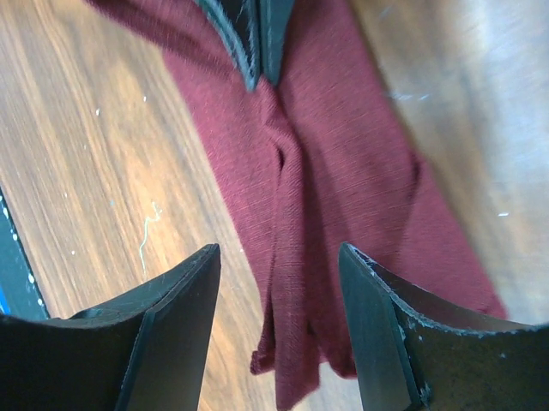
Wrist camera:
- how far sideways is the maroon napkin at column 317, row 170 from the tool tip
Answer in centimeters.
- Compared with the fingertips, the maroon napkin at column 317, row 170 sits off to the side by 1.9 centimeters to the right.
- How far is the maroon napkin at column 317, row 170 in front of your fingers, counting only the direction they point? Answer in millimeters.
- Along the tool axis, the maroon napkin at column 317, row 170 sits beyond the tool tip by 40 millimeters.
